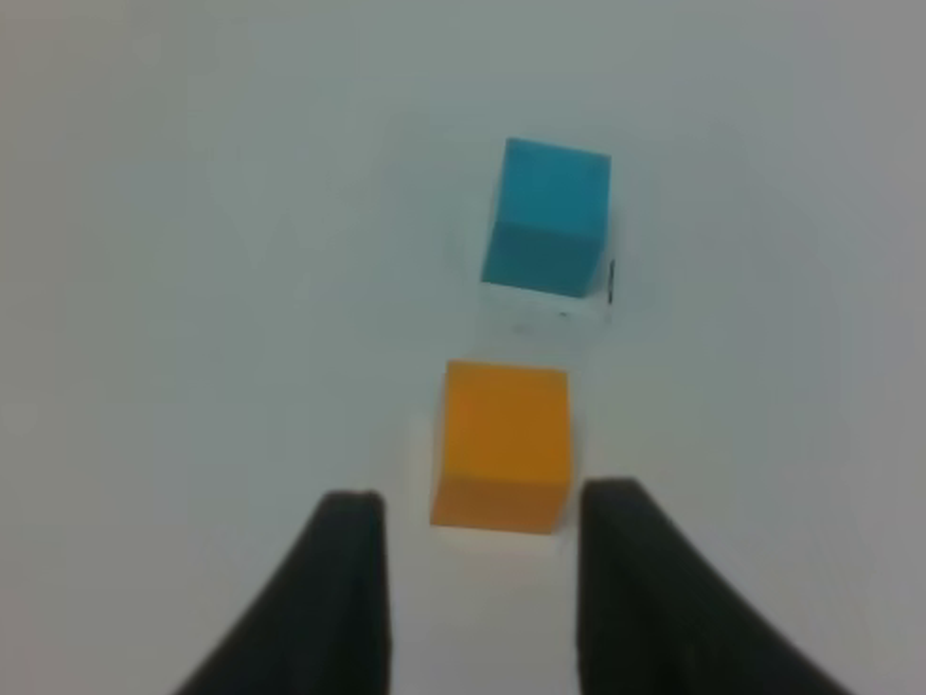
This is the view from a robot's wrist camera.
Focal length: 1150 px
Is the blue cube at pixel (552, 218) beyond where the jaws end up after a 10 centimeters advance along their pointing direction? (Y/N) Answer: Y
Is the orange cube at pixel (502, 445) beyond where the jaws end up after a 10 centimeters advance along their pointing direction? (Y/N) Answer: Y
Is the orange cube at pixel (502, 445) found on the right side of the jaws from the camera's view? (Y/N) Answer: Y
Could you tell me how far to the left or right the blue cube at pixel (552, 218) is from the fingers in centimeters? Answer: 4.8 centimeters right
